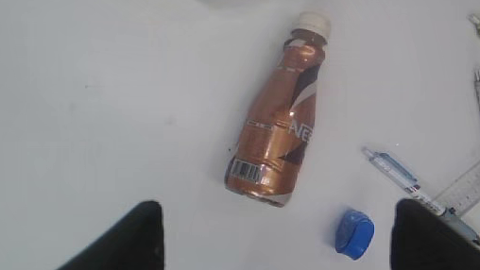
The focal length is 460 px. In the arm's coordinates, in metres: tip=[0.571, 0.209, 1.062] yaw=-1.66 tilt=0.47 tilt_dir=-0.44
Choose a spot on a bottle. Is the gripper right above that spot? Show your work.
Bottle: at (276, 133)
Spot straight below the gripper: (216, 171)
Error right in the picture ~ 0.043 m
Error up in the picture ~ 0.032 m
Picture right, in the arm's axes = (cos(yaw), sin(yaw)) = (cos(-1.66), sin(-1.66)) = (-0.089, -0.996)
Picture up, in the arm's axes = (-sin(yaw), cos(yaw)) = (0.996, -0.089)
Move = error right * picture right + error up * picture up = 0.043 * (-0.089, -0.996) + 0.032 * (0.996, -0.089) = (0.028, -0.046) m
Goal = tip + move = (0.571, 0.209) + (0.028, -0.046) = (0.599, 0.163) m
Length of the move = sqrt(0.028**2 + (-0.046)**2) = 0.054 m
Lined up (within 0.02 m)? 0.054 >= 0.02, so no
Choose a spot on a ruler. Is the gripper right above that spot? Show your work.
Ruler: at (470, 188)
Spot straight below the gripper: (216, 171)
Error right in the picture ~ 0.238 m
Error up in the picture ~ -0.015 m
Picture right, in the arm's axes = (cos(yaw), sin(yaw)) = (cos(-1.66), sin(-1.66)) = (-0.089, -0.996)
Picture up, in the arm's axes = (-sin(yaw), cos(yaw)) = (0.996, -0.089)
Move = error right * picture right + error up * picture up = 0.238 * (-0.089, -0.996) + (-0.015) * (0.996, -0.089) = (-0.036, -0.236) m
Goal = tip + move = (0.571, 0.209) + (-0.036, -0.236) = (0.535, -0.027) m
Length of the move = sqrt((-0.036)**2 + (-0.236)**2) = 0.239 m
Lined up (within 0.02 m)? 0.239 >= 0.02, so no
